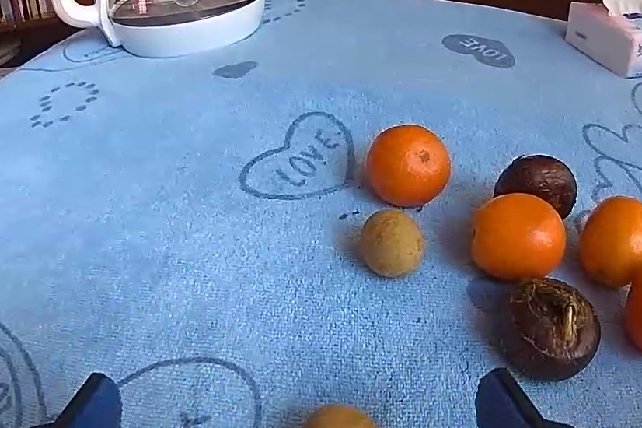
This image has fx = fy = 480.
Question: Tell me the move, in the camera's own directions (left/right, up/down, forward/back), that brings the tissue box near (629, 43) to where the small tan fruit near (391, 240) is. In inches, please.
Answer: Left 10.6 inches, down 7.2 inches, back 6.0 inches.

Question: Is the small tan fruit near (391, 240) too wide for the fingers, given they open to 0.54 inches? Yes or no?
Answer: Yes.

